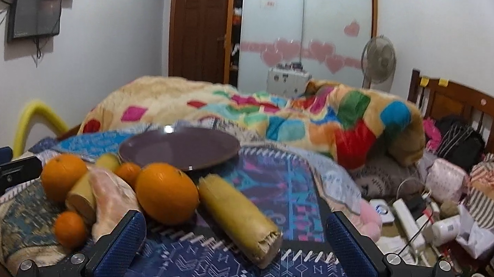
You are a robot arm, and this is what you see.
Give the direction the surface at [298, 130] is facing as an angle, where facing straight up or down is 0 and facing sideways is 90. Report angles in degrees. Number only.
19
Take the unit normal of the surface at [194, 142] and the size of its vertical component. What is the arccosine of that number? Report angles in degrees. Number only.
6
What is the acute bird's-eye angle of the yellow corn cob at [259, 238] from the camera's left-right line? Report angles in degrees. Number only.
54
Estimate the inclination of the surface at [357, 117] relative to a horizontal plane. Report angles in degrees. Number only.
77
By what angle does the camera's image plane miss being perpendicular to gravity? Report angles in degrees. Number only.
71
